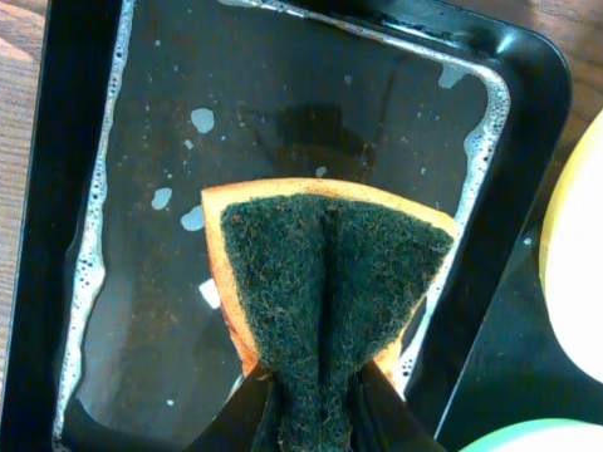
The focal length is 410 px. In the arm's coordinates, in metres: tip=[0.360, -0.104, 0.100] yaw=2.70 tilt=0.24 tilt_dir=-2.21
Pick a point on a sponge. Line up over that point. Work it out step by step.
Sponge: pixel (328, 249)
Going straight down, the gripper lands at: (312, 371)
Offset right in the picture ~ 0.003 m
Offset up in the picture ~ 0.028 m
Picture right, in the arm's axes = (cos(yaw), sin(yaw)) = (cos(2.70), sin(2.70)) = (-0.904, 0.427)
Picture up, in the arm's axes = (-sin(yaw), cos(yaw)) = (-0.427, -0.904)
Move = offset right * picture right + offset up * picture up = 0.003 * (-0.904, 0.427) + 0.028 * (-0.427, -0.904) = (-0.015, -0.024) m
New position = tip + move = (0.360, -0.104) + (-0.015, -0.024) = (0.345, -0.128) m
Length of the move = sqrt((-0.015)**2 + (-0.024)**2) = 0.028 m
Lined up to begin with (within 0.02 m)? 0.028 >= 0.02, so no
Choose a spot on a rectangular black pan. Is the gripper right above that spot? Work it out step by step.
Rectangular black pan: pixel (484, 42)
Going straight down, the gripper lands at: (312, 371)
Offset right in the picture ~ 0.072 m
Offset up in the picture ~ 0.091 m
Picture right, in the arm's axes = (cos(yaw), sin(yaw)) = (cos(2.70), sin(2.70)) = (-0.904, 0.427)
Picture up, in the arm's axes = (-sin(yaw), cos(yaw)) = (-0.427, -0.904)
Move = offset right * picture right + offset up * picture up = 0.072 * (-0.904, 0.427) + 0.091 * (-0.427, -0.904) = (-0.104, -0.052) m
New position = tip + move = (0.360, -0.104) + (-0.104, -0.052) = (0.256, -0.156) m
Length of the move = sqrt((-0.104)**2 + (-0.052)**2) = 0.116 m
Lined up (within 0.02 m)? 0.116 >= 0.02, so no
